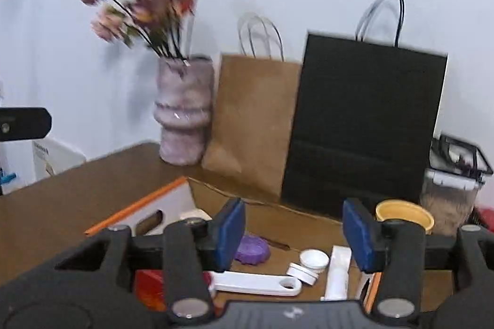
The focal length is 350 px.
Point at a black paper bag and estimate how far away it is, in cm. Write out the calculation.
Location: (368, 100)
Opposite edges: (293, 119), (430, 142)
Size in the image = √((430 − 293)² + (142 − 119)²) = 139 px
True size ≈ 25.1 cm
Distance = focal length × true size / size in the image = 350 × 25.1 / 139 = 63.2 cm
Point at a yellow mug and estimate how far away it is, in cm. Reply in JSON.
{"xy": [389, 209], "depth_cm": 53.6}
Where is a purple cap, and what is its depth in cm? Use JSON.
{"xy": [253, 251], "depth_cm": 46.9}
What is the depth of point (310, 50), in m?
0.620
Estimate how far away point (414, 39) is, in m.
0.647
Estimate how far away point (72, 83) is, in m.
1.030
